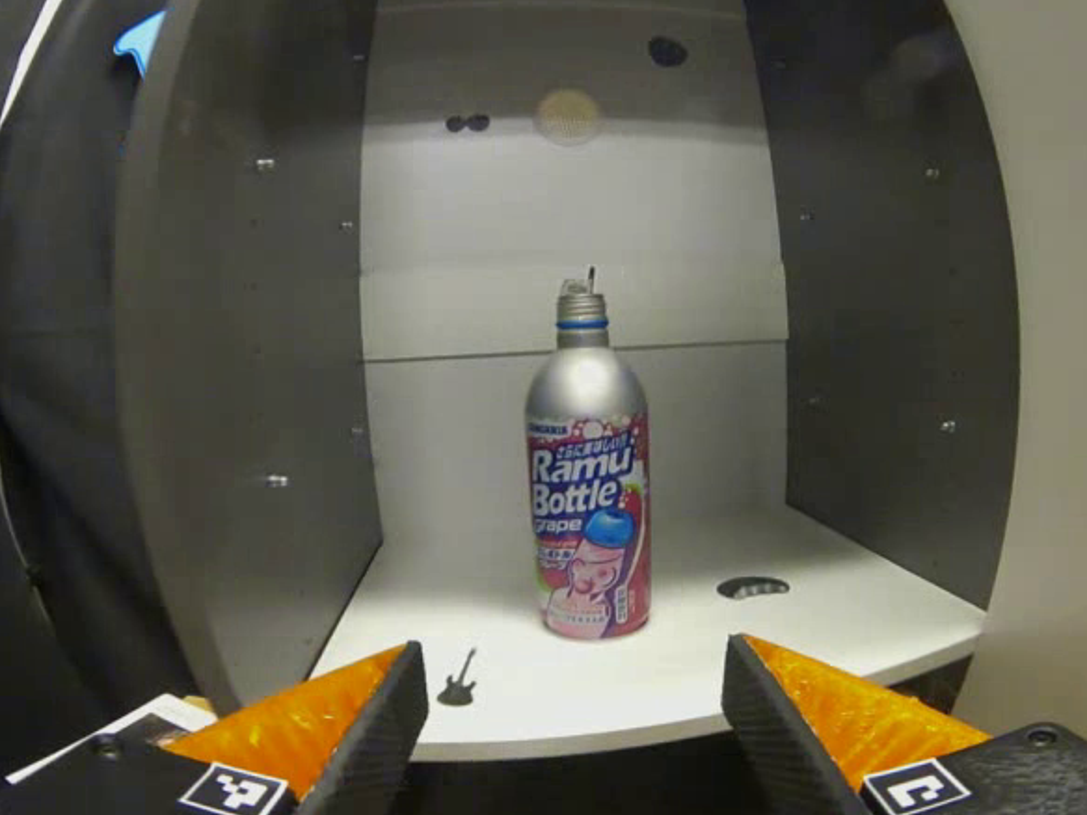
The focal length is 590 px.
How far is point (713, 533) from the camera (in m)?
0.436
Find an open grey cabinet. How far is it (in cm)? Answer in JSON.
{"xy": [237, 330], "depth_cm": 21.8}
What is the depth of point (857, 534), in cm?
37.9
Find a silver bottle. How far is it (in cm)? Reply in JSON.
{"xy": [587, 477], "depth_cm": 28.3}
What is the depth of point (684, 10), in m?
0.467
